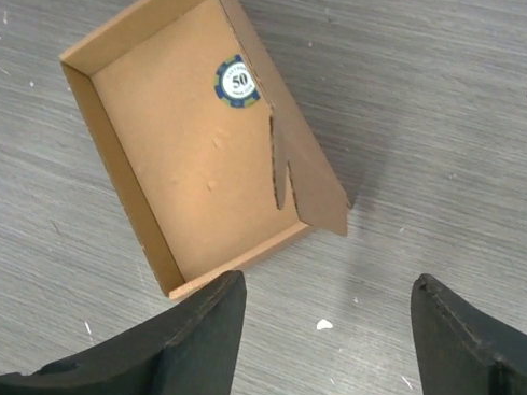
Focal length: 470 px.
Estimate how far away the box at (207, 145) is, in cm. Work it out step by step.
Physical size ≈ 20.3 cm
Opposite edges: (139, 1), (261, 257)
Size in the image = √((261 − 139)² + (257 − 1)²) = 284 px
Depth = focal length × physical size / size in the image = 470 × 20.3 / 284 = 33.6 cm
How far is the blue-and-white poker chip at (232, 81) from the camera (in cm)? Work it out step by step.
Physical size ≈ 3.7 cm
Opposite edges: (223, 63), (245, 107)
Size in the image = √((245 − 223)² + (107 − 63)²) = 49 px
Depth = focal length × physical size / size in the image = 470 × 3.7 / 49 = 35.5 cm
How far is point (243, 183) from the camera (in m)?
0.33
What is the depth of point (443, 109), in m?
0.31
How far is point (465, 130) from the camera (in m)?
0.31
